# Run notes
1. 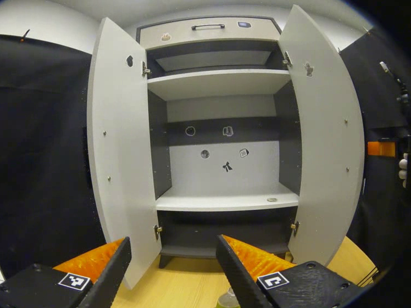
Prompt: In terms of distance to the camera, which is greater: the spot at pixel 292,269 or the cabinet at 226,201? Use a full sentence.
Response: In terms of distance to the camera, between the spot at pixel 292,269 and the cabinet at 226,201 the larger belongs to the cabinet at 226,201.

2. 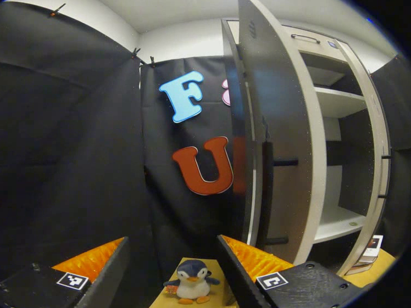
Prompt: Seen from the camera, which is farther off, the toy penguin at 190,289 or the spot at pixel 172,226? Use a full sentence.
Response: Depth comparison of the toy penguin at 190,289 and the spot at pixel 172,226: the farther is the spot at pixel 172,226.

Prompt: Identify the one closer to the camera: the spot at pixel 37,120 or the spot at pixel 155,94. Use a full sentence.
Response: Looking at the spot at pixel 37,120 and the spot at pixel 155,94, what sits nearer the lens is the spot at pixel 37,120.

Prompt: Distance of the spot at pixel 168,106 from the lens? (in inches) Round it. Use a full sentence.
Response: Measured from the camera, the spot at pixel 168,106 is 38 inches away.

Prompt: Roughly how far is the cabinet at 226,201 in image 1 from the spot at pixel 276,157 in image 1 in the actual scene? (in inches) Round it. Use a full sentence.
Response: Going straight from the cabinet at 226,201 in image 1 to the spot at pixel 276,157 in image 1 covers 13 inches.

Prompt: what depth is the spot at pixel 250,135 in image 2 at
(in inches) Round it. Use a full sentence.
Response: The camera sees the spot at pixel 250,135 in image 2 at a depth of 14 inches.

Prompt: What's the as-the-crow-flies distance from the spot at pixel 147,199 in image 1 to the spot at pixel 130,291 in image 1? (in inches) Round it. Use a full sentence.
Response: The actual distance between the spot at pixel 147,199 in image 1 and the spot at pixel 130,291 in image 1 is close to 16 inches.

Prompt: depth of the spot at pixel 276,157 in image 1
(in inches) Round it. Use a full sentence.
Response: The z-distance from the camera to the spot at pixel 276,157 in image 1 is 29 inches.

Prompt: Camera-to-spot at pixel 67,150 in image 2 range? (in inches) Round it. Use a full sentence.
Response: The distance between the lens and the spot at pixel 67,150 in image 2 is 19 inches.

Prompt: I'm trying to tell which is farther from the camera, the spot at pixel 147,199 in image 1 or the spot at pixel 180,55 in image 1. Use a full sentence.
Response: Of the spot at pixel 147,199 in image 1 and the spot at pixel 180,55 in image 1, the one with the larger depth is the spot at pixel 180,55 in image 1.

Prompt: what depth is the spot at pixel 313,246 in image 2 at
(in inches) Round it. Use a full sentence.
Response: The depth of the spot at pixel 313,246 in image 2 is 22 inches.

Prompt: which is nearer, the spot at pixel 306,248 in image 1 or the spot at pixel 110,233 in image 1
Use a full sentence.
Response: Of the spot at pixel 110,233 in image 1 and the spot at pixel 306,248 in image 1, the one nearer the lens is the spot at pixel 110,233 in image 1.

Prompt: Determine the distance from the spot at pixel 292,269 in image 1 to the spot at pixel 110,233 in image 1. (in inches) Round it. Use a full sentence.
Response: The Euclidean distance from the spot at pixel 292,269 in image 1 to the spot at pixel 110,233 in image 1 measures 13 inches.

